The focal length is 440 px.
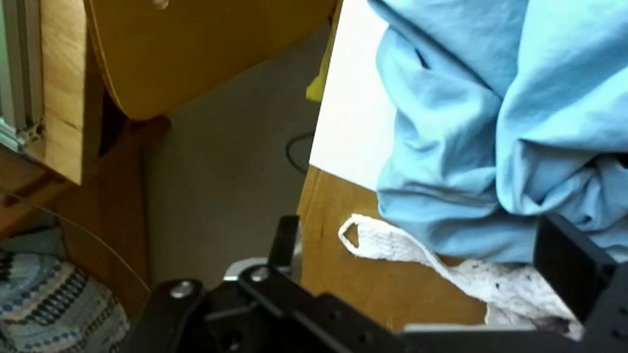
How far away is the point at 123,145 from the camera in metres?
1.36

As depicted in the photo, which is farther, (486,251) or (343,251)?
(343,251)

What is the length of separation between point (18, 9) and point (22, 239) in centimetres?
95.9

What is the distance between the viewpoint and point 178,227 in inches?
68.60

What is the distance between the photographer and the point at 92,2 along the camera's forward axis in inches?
12.27

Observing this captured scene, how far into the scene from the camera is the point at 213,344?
0.12 meters

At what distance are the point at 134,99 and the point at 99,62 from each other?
46mm

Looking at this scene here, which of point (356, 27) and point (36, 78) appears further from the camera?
point (36, 78)

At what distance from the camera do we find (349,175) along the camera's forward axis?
14.10 inches

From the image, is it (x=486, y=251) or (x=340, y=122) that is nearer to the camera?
(x=486, y=251)

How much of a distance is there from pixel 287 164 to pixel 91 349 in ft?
3.17

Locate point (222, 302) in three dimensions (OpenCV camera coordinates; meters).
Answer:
(-0.023, 0.032, 0.114)

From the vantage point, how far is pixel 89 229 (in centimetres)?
141.7

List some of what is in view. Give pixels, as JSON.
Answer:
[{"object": "blue cloth", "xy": [551, 79]}]

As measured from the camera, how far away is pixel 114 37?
340 mm

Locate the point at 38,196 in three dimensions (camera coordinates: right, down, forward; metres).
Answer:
(-0.697, 0.051, 1.154)

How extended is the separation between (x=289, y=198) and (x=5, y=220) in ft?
2.45

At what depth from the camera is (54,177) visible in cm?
120.1
